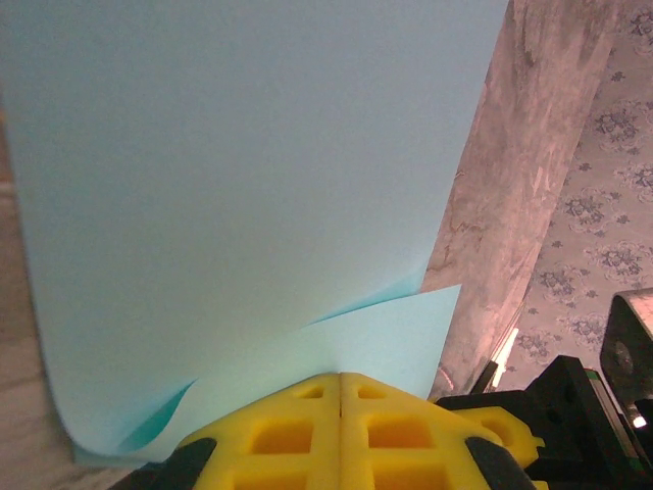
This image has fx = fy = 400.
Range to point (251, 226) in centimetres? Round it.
6
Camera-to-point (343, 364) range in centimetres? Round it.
10
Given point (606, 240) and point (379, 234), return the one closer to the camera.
point (379, 234)
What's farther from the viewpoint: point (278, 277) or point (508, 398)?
point (508, 398)
